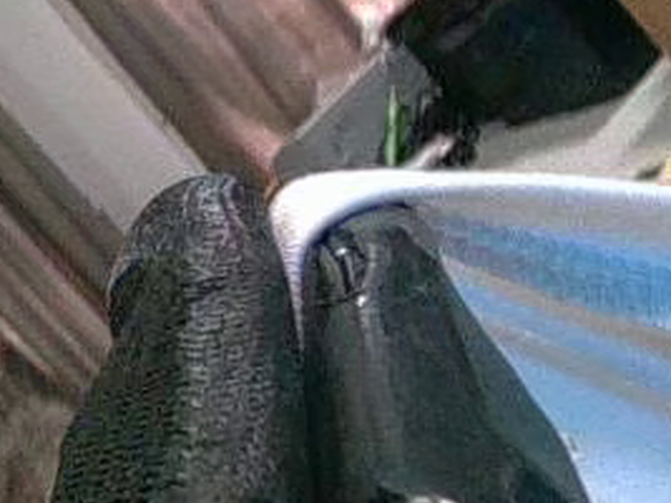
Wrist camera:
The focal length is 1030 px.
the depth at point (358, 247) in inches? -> Maybe 3.3 inches.
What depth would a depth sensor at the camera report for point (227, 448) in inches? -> It's about 2.5 inches away.
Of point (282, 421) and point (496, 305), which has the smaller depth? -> Point (282, 421), it seems.
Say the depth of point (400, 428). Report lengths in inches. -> 2.6 inches.
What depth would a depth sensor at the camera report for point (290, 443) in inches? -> 2.6 inches, roughly.
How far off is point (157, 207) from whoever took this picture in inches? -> The camera is 3.5 inches from point (157, 207).
